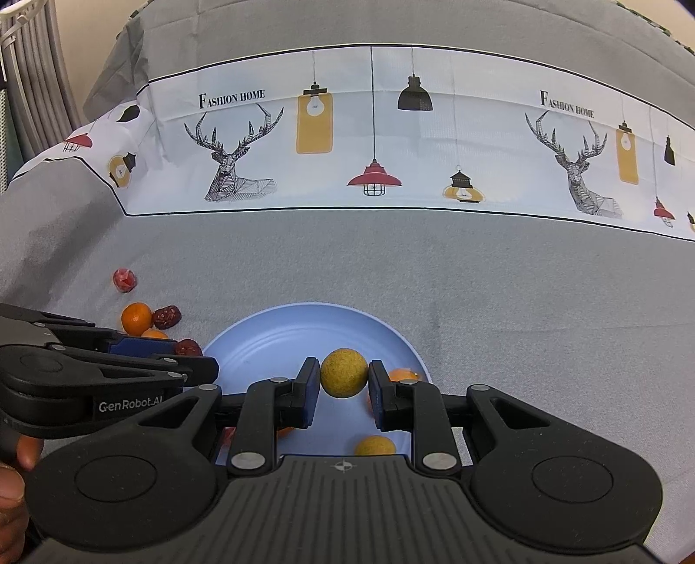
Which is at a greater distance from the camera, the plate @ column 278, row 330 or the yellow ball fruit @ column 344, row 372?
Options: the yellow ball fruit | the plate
the plate
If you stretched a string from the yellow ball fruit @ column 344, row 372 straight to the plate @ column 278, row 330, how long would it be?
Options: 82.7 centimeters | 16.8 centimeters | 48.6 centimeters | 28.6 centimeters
16.8 centimeters
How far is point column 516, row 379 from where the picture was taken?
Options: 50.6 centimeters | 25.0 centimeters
25.0 centimeters
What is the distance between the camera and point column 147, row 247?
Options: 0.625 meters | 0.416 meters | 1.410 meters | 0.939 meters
0.416 meters
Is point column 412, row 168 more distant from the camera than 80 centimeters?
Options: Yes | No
No
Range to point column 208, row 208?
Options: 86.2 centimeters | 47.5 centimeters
47.5 centimeters
